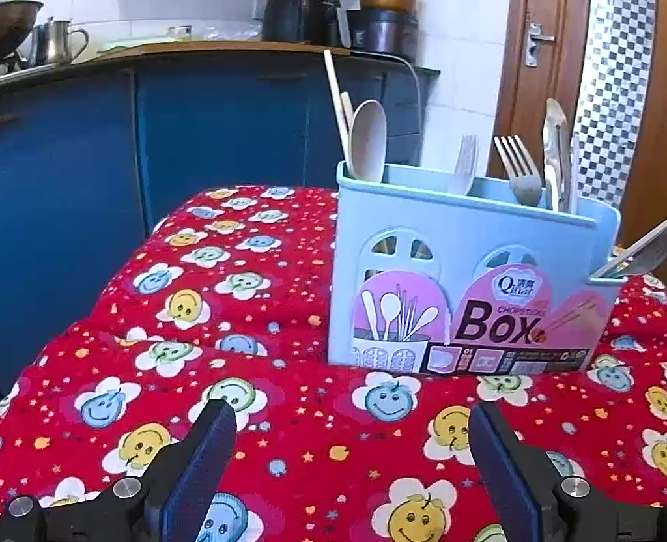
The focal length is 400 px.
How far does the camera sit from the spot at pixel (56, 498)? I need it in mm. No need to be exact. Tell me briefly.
134 millimeters or so.
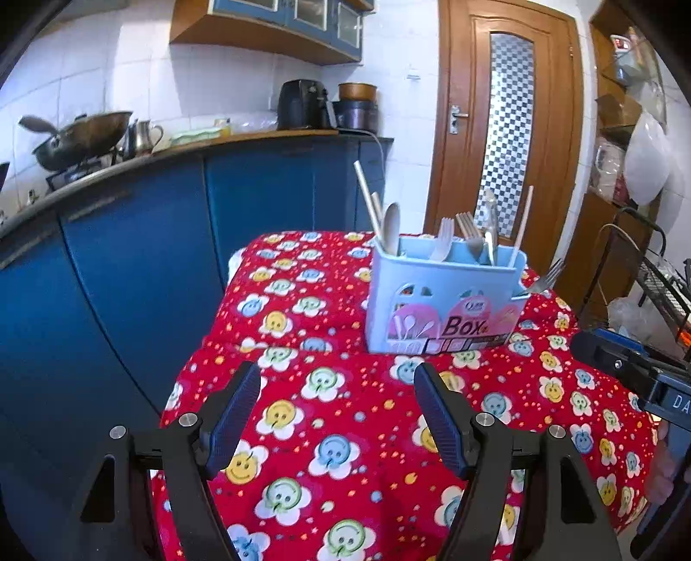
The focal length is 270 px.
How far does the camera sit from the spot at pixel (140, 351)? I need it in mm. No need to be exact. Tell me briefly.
535 millimeters or so.
